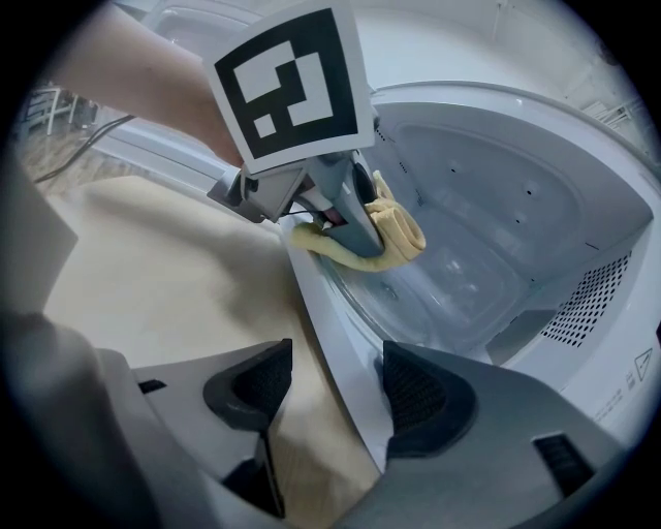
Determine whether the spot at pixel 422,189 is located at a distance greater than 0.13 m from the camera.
Yes
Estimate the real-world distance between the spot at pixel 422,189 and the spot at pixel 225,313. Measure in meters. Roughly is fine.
Close to 0.38 m.
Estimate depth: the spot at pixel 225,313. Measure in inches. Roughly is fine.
The depth is 4 in.
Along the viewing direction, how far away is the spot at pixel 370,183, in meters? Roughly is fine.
I'd estimate 0.14 m.
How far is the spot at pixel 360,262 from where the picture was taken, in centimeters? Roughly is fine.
Around 17 cm.
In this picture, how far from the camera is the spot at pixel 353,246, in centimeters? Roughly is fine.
Depth: 14 cm.
